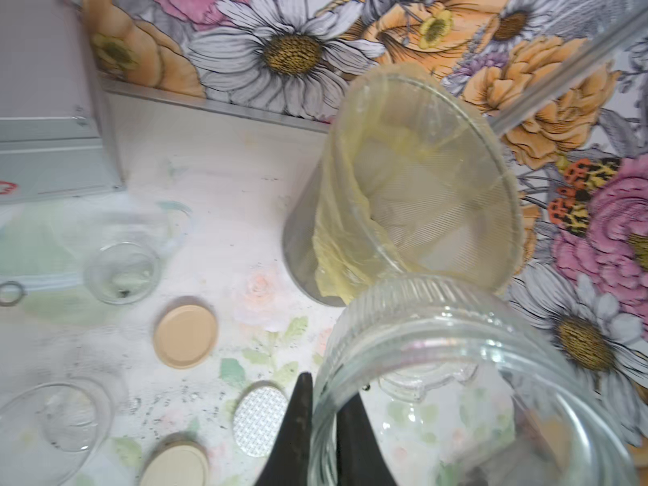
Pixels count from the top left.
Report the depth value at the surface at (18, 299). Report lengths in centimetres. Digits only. 34.2
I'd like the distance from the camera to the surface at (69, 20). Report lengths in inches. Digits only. 12.1
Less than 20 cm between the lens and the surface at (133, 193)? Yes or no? No.
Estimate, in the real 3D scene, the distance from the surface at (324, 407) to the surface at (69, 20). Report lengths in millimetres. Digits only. 466
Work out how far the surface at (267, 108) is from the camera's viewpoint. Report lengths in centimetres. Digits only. 58.1
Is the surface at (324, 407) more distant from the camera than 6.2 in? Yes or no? No.
